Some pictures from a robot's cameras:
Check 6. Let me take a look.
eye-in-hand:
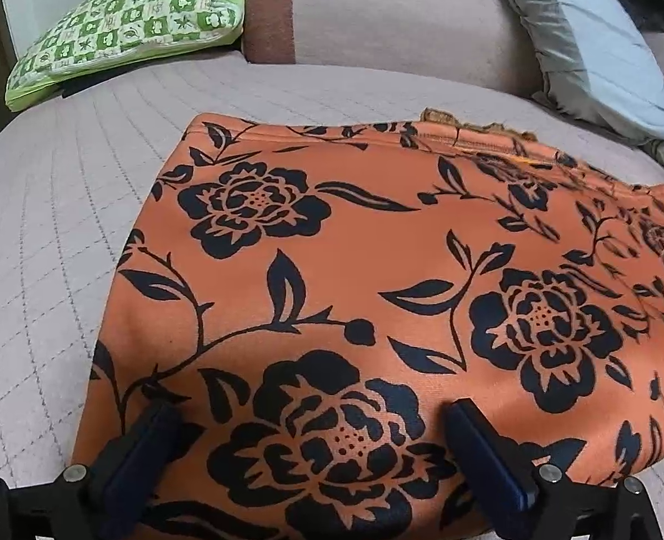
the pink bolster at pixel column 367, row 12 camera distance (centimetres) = 42.5
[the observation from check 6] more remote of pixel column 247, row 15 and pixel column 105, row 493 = pixel column 247, row 15
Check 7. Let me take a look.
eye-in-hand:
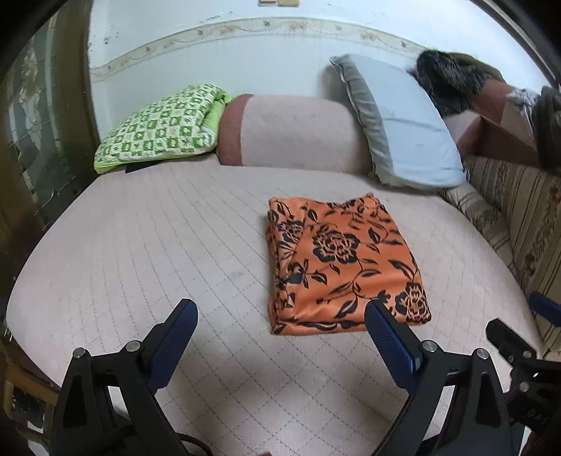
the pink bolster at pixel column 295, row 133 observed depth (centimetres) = 64.1
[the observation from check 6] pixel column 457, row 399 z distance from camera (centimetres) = 11.0
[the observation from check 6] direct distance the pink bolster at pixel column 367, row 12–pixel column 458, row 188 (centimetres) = 42.9
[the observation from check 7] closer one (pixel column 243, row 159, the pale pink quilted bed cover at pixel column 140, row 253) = pale pink quilted bed cover at pixel column 140, row 253
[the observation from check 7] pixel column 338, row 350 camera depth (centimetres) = 24.4
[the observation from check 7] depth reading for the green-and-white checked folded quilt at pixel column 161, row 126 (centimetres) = 58.4
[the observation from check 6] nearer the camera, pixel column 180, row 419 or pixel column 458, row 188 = pixel column 180, row 419
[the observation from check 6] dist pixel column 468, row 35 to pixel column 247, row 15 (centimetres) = 36.2
